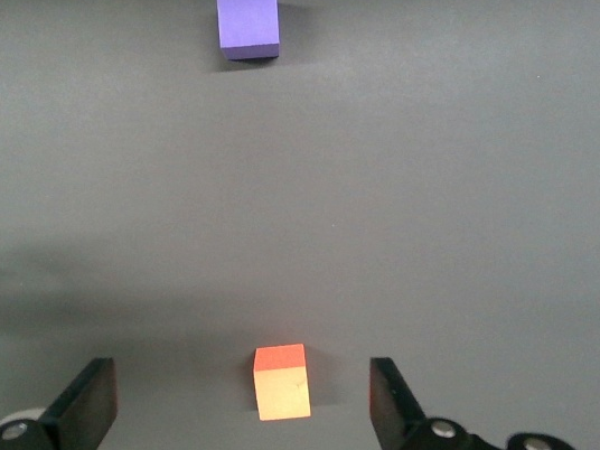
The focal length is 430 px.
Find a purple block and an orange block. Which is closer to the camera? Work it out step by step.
Purple block: at (247, 19), depth: about 44.0 cm
Orange block: at (281, 381), depth: about 50.3 cm
Compare the depths: 44.0 < 50.3
Closer to the camera: purple block
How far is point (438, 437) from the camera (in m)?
0.102
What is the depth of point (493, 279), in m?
0.529
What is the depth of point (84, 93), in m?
0.517
